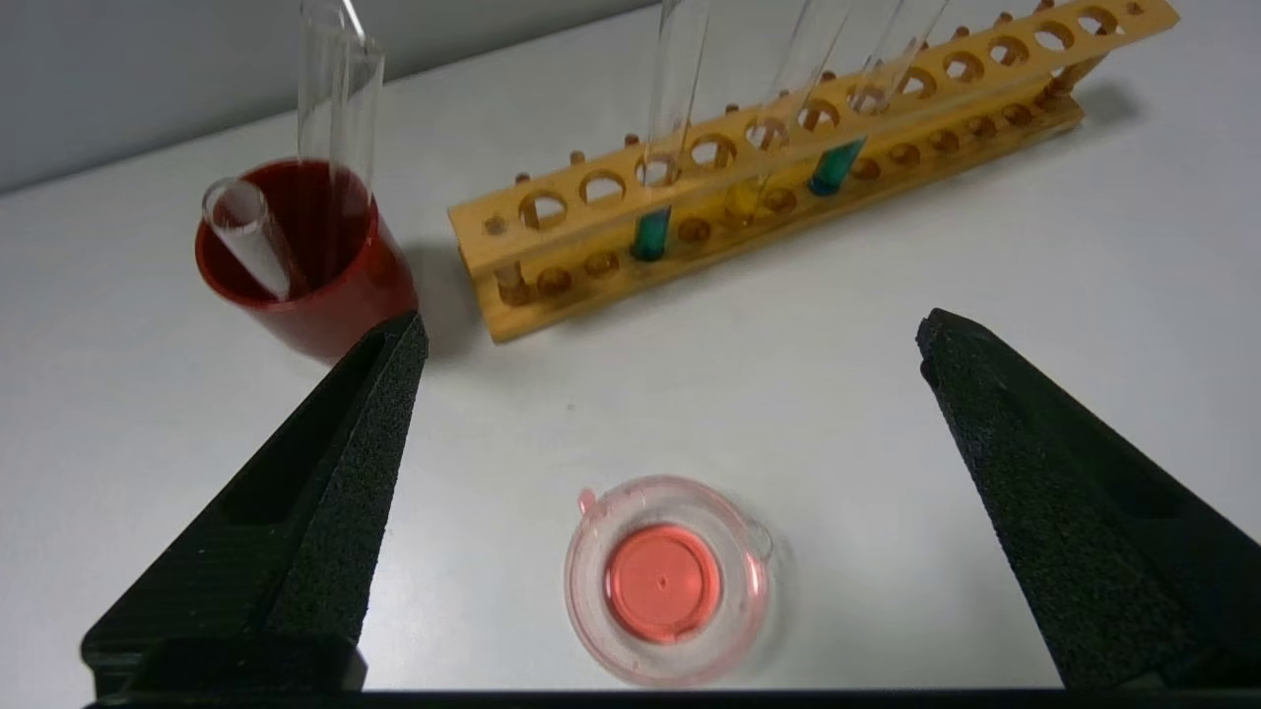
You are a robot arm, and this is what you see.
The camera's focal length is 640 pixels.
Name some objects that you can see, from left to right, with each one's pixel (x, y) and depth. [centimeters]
glass test tube: [237, 212], 20.3 cm
glass test tube: [341, 81], 24.1 cm
red cup: [359, 279], 29.0 cm
wooden test tube rack: [537, 253], 29.4 cm
glass test tube: [662, 136], 27.6 cm
clear plastic container: [667, 580], 31.3 cm
glass test tube: [778, 91], 28.7 cm
glass test tube: [871, 82], 30.4 cm

